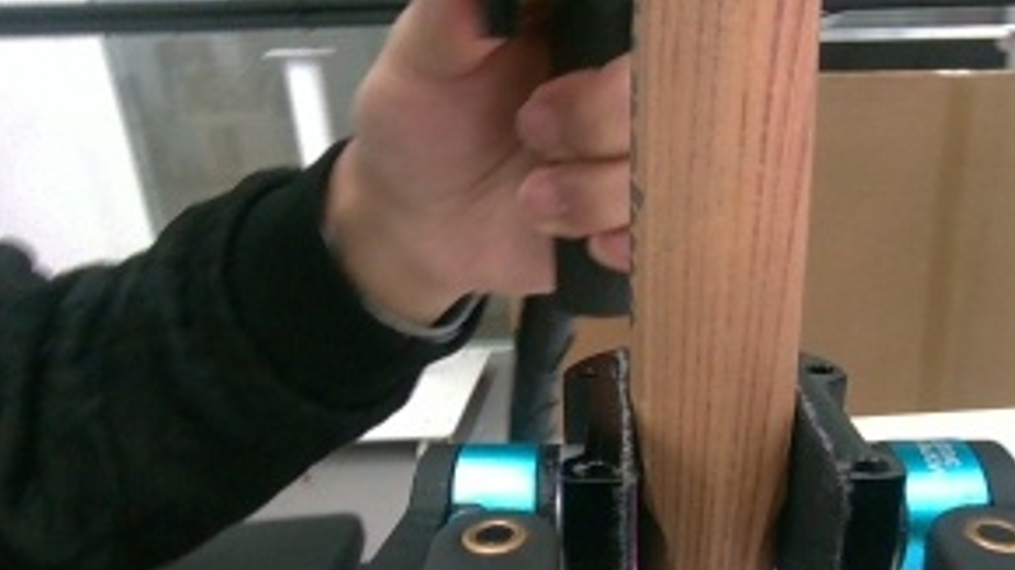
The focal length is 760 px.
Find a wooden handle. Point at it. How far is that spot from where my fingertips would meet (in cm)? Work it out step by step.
Where the fingertips would meet: pixel (681, 430), depth ≈ 11.2 cm
Wooden handle: pixel (726, 19), depth ≈ 7.3 cm
Ahead = object depth - fingertip depth = 7.3 - 11.2 = -3.9 cm
Right of the fingertips ≈ 0.1 cm
Down from the fingertips ≈ -4.2 cm
Distance = √(ahead² + right² + down²) = √((-3.9)² + 0.1² + (-4.2)²) = 5.7 cm
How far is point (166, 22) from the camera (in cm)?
101.3
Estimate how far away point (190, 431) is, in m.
0.274
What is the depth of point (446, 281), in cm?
22.5
